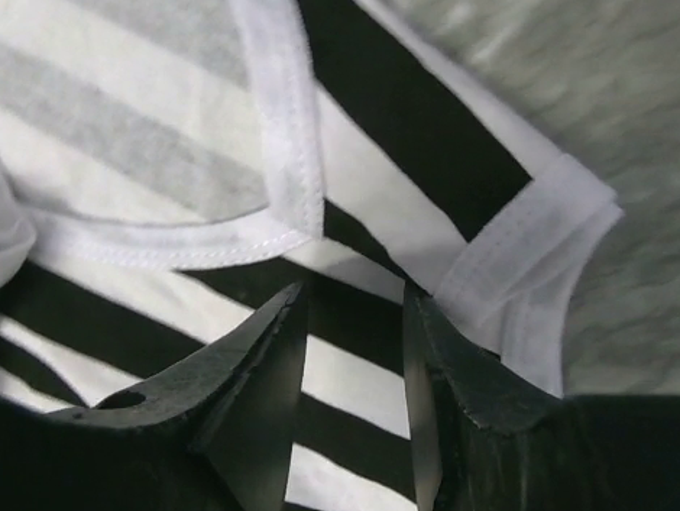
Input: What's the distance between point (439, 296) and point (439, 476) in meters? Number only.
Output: 0.077
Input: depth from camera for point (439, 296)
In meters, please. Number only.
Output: 0.149
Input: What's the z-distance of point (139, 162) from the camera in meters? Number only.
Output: 0.167
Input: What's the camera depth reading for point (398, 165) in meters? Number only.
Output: 0.141
